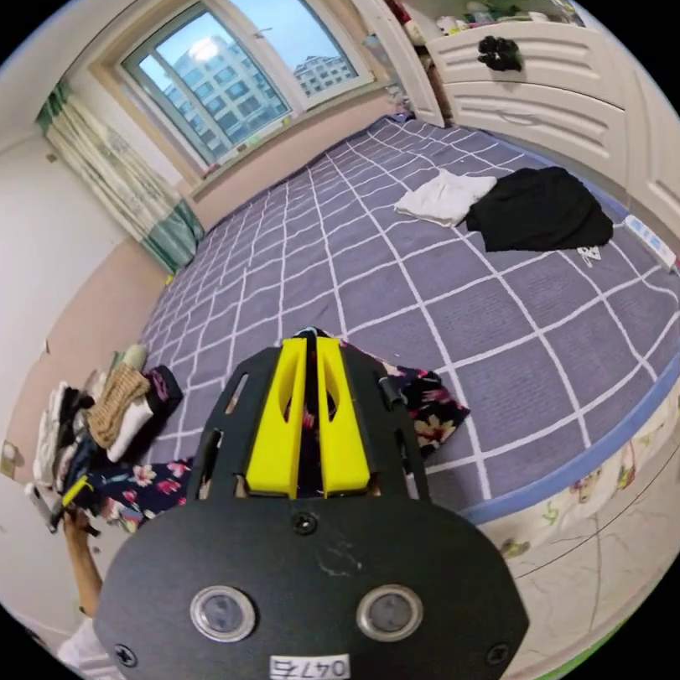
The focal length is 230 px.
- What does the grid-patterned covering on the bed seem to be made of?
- It seems to be made of fabric.
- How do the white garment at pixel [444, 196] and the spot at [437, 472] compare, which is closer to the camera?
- The spot at [437, 472]
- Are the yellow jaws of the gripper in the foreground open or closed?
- They are nearly closed, with only a narrow gap between them.
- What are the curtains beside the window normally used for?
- They are normally used to block light and give privacy.
